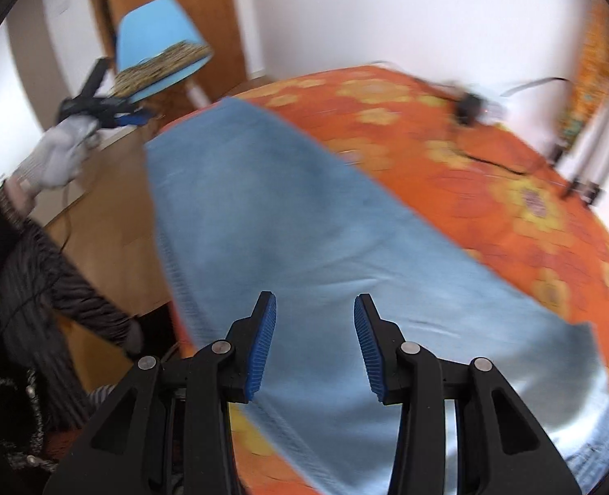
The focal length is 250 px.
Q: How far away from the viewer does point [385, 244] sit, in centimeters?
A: About 20.6 cm from the camera.
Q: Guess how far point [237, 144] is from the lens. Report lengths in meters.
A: 0.309 m.
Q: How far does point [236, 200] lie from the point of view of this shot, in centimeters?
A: Its depth is about 24.8 cm.
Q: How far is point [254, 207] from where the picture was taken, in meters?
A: Estimated at 0.240 m.
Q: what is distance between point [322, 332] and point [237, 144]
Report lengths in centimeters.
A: 25.8 cm or so.
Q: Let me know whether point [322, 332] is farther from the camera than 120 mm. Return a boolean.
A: true
